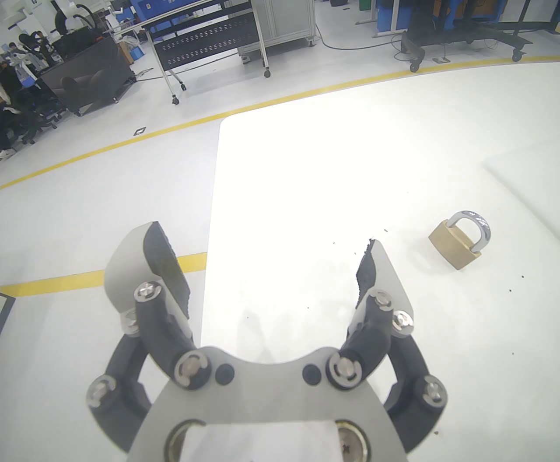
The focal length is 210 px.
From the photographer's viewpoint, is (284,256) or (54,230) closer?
(284,256)

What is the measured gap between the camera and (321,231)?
0.257 m

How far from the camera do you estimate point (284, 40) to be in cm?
228.2

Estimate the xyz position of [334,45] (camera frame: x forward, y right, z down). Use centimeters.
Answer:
(225.6, 71.2, -211.0)

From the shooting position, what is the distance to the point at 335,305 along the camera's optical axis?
0.688ft

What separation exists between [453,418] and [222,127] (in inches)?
20.05

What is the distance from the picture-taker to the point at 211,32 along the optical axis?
1840mm

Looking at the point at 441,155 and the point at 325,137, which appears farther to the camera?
the point at 325,137

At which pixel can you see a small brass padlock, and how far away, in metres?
(459, 244), 0.191 metres

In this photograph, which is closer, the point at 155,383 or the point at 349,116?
the point at 349,116

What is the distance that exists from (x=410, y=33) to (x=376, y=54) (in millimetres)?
399

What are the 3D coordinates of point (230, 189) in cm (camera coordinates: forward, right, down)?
(32.3, -6.3, -6.5)

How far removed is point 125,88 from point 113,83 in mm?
242

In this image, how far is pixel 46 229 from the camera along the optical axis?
147.5 cm

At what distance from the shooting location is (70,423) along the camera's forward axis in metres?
0.748

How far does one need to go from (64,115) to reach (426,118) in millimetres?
4647

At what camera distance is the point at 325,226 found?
25.9 cm

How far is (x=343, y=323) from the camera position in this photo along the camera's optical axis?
0.200 meters
